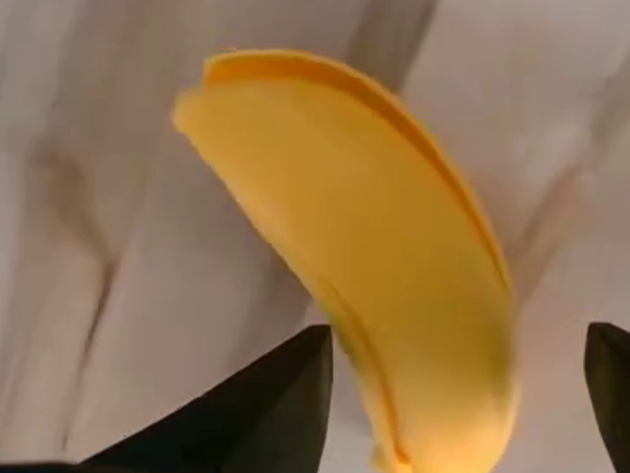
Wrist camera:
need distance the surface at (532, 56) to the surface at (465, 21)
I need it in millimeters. 15 millimeters
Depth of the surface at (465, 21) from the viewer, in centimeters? 10.6 centimeters
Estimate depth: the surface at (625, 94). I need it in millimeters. 102 millimeters
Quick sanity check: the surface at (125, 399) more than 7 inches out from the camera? no
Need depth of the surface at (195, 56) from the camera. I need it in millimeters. 121 millimeters
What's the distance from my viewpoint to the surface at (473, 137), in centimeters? 11.1 centimeters
